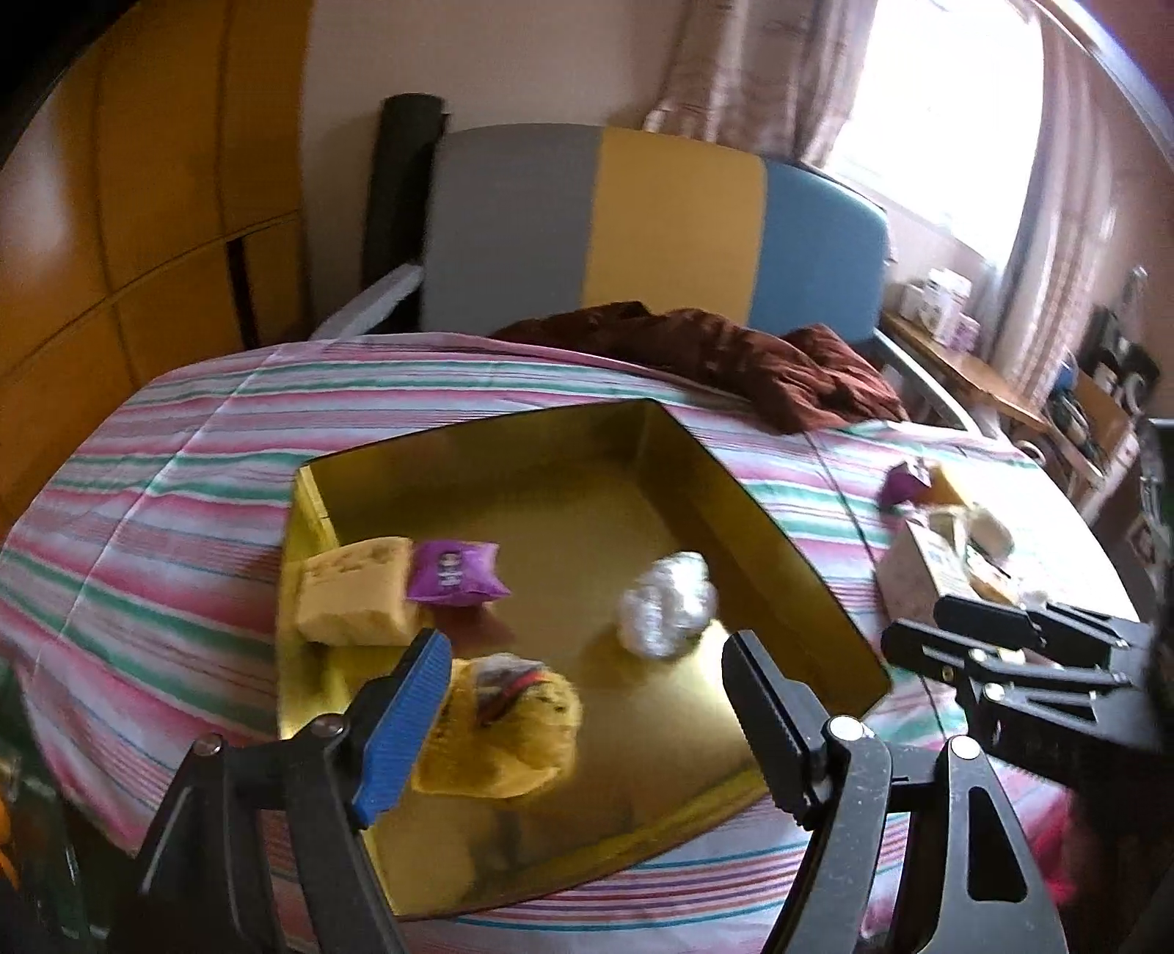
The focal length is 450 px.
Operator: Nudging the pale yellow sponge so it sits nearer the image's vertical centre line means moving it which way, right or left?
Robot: Right.
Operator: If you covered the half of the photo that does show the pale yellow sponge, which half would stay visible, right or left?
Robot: Right.
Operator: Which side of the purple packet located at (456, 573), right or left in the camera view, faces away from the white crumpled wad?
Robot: Left.
